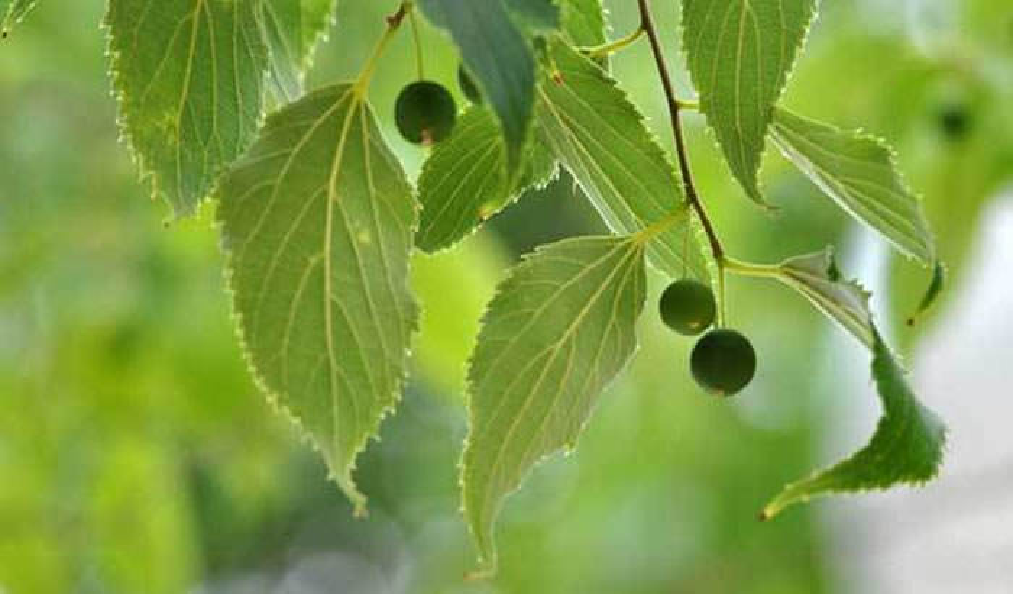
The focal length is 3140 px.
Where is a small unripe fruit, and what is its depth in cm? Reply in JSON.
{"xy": [722, 362], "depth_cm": 49.8}
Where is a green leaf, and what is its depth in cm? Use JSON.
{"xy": [321, 270], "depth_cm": 47.2}
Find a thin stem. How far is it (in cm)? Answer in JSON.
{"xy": [612, 45], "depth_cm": 48.7}
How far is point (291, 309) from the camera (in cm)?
47.1
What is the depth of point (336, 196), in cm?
47.1
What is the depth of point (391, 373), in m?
0.476
